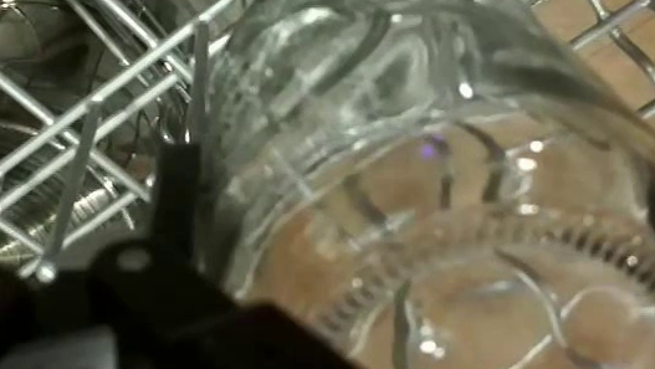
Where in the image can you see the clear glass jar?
(429, 108)

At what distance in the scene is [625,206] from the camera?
131mm

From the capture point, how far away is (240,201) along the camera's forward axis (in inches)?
5.35

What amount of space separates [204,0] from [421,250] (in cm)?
60.9

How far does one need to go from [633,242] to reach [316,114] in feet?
0.157

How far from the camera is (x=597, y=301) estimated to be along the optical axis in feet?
0.440

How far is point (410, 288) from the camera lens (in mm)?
129

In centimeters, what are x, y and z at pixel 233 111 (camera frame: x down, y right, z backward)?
(-1.3, -1.6, -15.5)

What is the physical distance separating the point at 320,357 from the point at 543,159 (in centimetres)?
5.2

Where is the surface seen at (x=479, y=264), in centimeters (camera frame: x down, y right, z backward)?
(1.1, 2.0, -12.8)

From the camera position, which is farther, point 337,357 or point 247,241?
point 247,241

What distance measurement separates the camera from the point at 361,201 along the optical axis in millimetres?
129

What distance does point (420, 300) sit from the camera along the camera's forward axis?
13.3 centimetres

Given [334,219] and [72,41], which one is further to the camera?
[72,41]

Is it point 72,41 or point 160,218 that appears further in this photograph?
point 72,41

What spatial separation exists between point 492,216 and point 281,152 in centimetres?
3.2

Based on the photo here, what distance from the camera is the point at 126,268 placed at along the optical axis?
4.55 inches

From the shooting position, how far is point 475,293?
13.5cm
